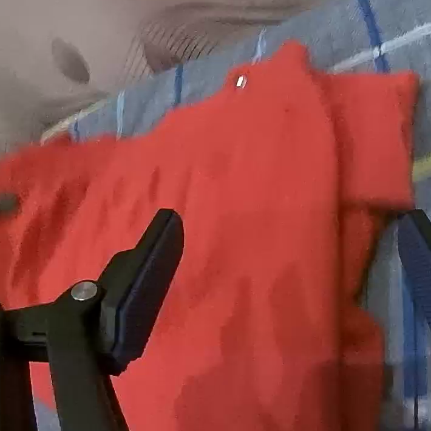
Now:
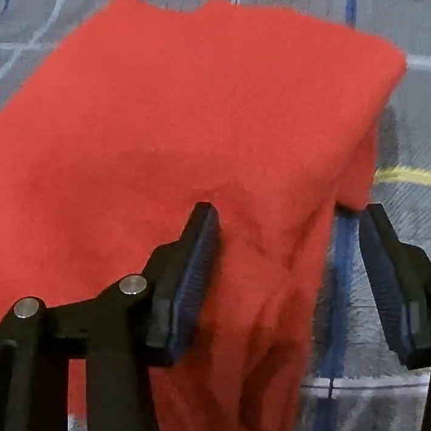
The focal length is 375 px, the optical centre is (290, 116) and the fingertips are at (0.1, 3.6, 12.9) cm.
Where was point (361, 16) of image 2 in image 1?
[376, 3]
